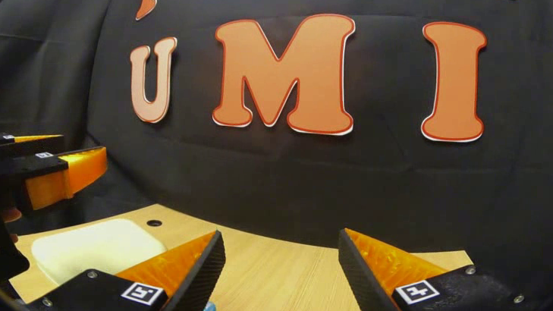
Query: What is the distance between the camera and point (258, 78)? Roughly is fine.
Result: Its depth is about 53 centimetres.
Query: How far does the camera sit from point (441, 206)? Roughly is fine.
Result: About 47 centimetres from the camera.
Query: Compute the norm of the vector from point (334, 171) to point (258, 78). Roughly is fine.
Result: Best guess: 30 centimetres.
